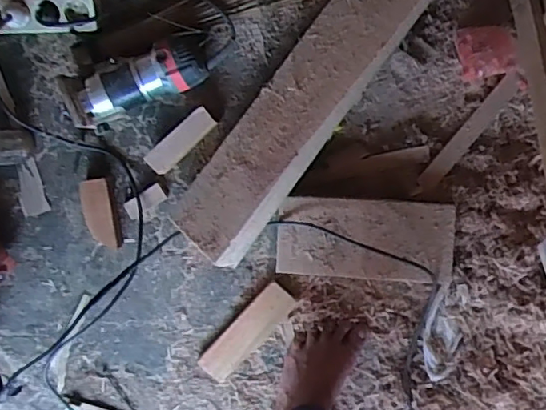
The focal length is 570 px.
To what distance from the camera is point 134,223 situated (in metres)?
0.939

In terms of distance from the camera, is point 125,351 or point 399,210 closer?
point 399,210

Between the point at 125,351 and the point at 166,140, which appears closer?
the point at 166,140

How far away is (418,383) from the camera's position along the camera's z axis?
3.002ft

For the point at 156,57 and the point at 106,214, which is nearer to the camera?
the point at 156,57

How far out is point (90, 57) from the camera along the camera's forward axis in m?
0.875

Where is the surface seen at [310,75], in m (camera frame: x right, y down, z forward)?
(0.054, -0.186, 0.828)

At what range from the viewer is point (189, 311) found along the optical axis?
95.2cm

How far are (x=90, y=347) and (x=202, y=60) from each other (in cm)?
51.3

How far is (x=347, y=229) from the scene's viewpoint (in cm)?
86.6

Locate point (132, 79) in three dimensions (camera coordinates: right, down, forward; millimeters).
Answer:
(-206, -184, 843)

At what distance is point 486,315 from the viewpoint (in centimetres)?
86.7

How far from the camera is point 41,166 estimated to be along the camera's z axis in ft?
3.058

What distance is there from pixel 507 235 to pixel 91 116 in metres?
0.642

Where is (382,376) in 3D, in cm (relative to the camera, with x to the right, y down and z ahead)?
(18.1, 28.4, 95.0)

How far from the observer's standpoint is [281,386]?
0.955 m

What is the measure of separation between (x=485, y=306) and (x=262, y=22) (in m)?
0.545

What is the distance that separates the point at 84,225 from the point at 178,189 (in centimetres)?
17.1

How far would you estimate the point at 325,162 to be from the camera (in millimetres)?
911

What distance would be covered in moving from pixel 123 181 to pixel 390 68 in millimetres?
457

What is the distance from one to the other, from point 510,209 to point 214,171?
0.444 metres
